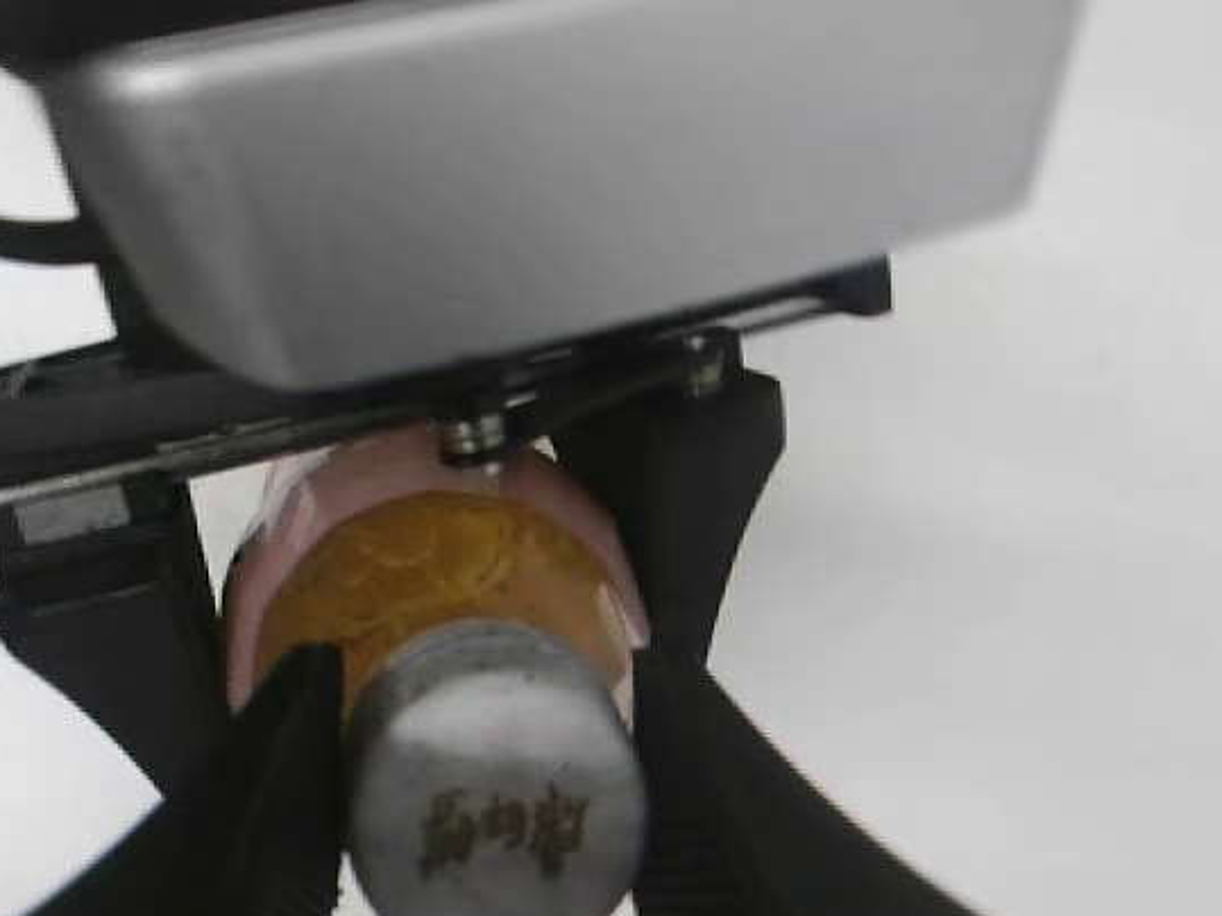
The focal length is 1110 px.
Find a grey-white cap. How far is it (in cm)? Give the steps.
Location: (495, 833)
Opposite edges: (352, 792), (642, 792)
Span in pixels = 642 − 352 = 290 px
Physical span ≈ 2.6 cm
Distance from the camera = focal length × physical span ÷ span in pixels = 1110 × 2.6 ÷ 290 = 10.0 cm
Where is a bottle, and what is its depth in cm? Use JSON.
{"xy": [477, 599], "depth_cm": 13.0}
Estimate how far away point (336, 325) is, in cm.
6.6
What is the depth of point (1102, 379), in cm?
34.5
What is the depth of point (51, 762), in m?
0.30
